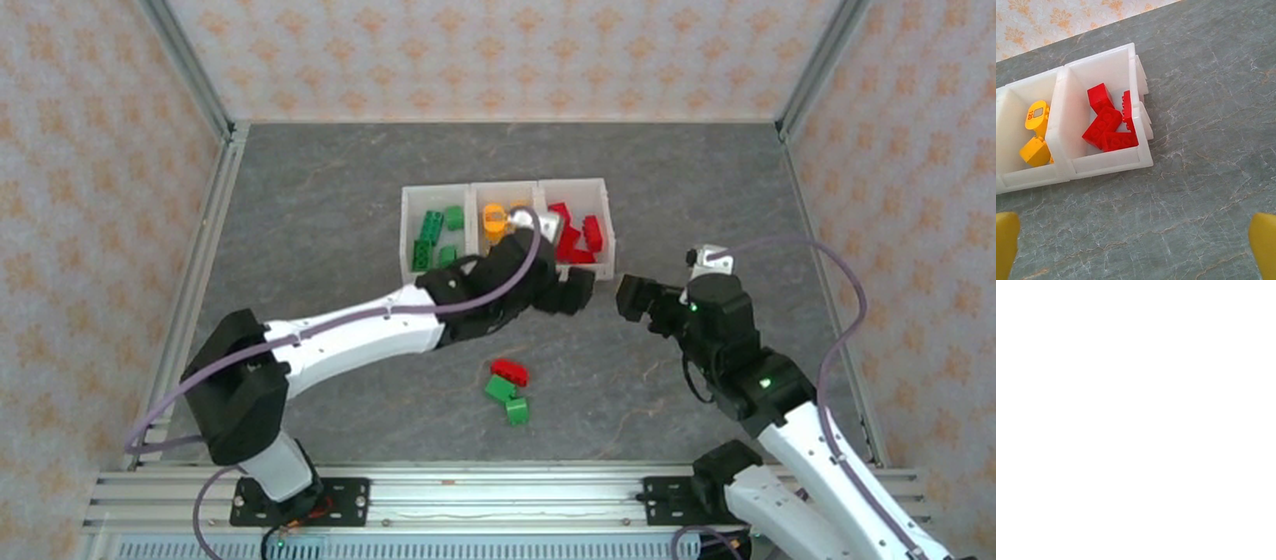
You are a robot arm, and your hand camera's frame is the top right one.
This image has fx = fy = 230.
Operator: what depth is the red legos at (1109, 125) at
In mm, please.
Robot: 345 millimetres
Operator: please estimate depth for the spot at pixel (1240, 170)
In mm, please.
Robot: 275 millimetres
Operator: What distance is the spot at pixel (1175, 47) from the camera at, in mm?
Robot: 422 millimetres
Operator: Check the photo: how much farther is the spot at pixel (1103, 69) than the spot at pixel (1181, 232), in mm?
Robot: 104 millimetres
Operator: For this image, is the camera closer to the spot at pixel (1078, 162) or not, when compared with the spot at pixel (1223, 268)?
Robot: no
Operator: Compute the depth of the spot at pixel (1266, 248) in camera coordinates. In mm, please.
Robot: 83 millimetres
